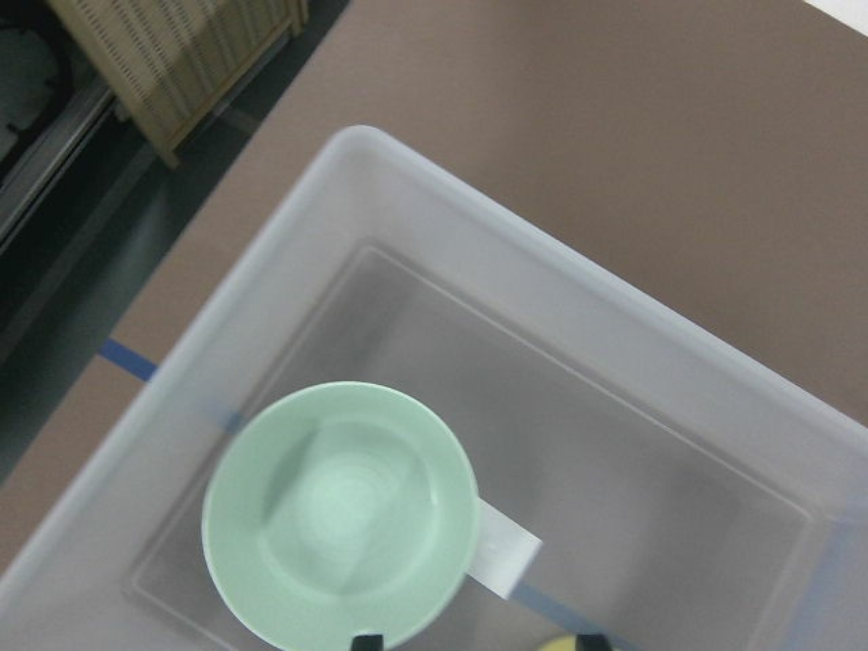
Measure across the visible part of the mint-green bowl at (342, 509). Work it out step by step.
Physical span ≈ 12.5 cm
Edge pixels: (202, 516), (476, 516)
Span in pixels = 476 - 202 = 274 px
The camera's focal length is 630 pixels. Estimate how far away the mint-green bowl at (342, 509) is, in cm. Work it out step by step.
Depth = focal length · physical span / span in pixels = 630 · 12.5 / 274 = 28.7 cm
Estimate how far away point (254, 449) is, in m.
0.29
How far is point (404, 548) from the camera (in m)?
0.30
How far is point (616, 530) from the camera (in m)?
0.31
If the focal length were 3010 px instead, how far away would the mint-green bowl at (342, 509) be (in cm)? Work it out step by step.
Depth = focal length · physical span / span in pixels = 3010 · 12.5 / 274 = 137.3 cm
